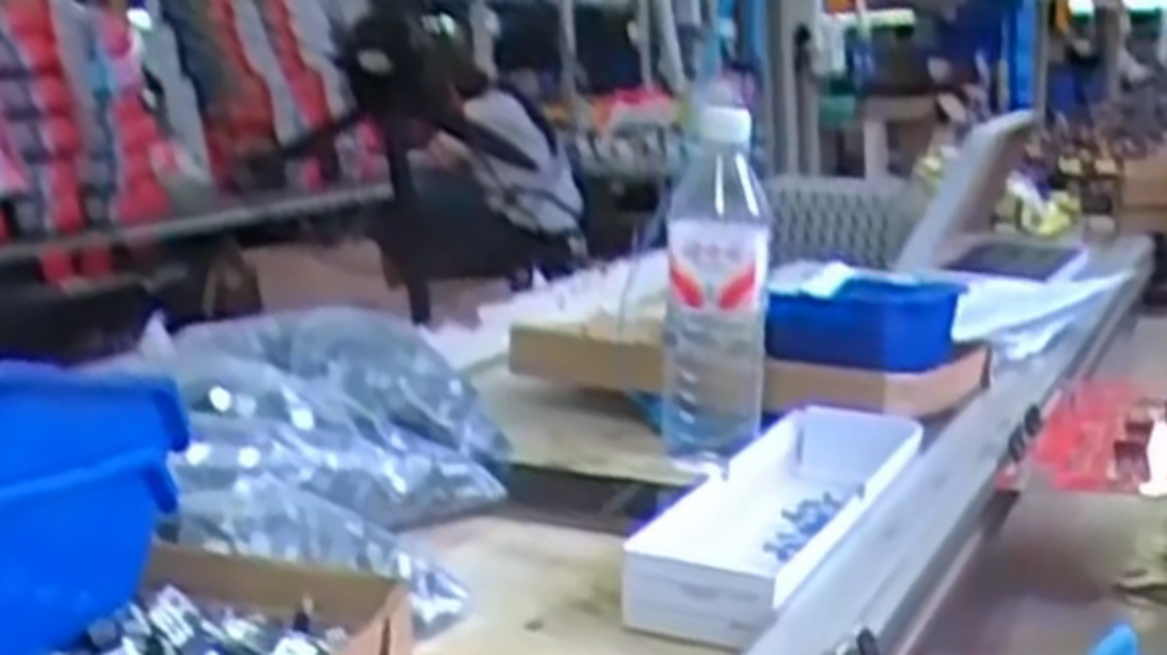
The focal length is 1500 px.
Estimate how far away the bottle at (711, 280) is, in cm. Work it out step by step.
Opposite edges: (722, 103), (713, 459)
True span ≈ 23.8 cm
Span in the image = √((722 − 713)² + (459 − 103)²) = 356 px
Distance = focal length × true span ÷ span in the image = 1500 × 23.8 ÷ 356 = 100.3 cm
